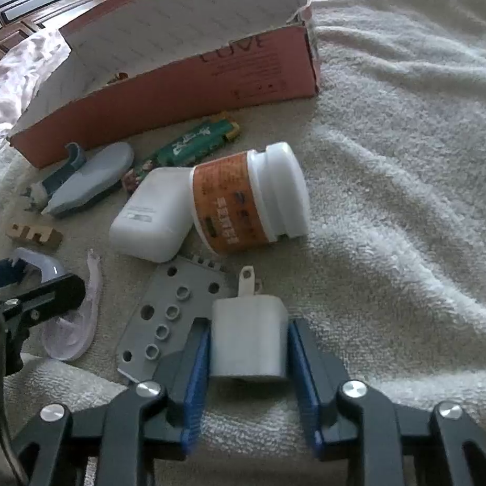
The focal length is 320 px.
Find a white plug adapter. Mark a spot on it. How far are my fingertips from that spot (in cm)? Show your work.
Where the fingertips would meet: at (249, 335), depth ≈ 12.9 cm
White plug adapter: at (251, 334), depth ≈ 10.2 cm
Ahead = object depth - fingertip depth = 10.2 - 12.9 = -2.7 cm
Right of the fingertips ≈ 0.0 cm
Down from the fingertips ≈ -0.8 cm
Total distance = sqrt(ahead^2 + right^2 + down^2) = sqrt((-2.7)^2 + 0.0^2 + (-0.8)^2) = 2.8 cm
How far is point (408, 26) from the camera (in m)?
0.208
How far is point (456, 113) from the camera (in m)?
0.145
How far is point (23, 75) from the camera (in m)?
0.541
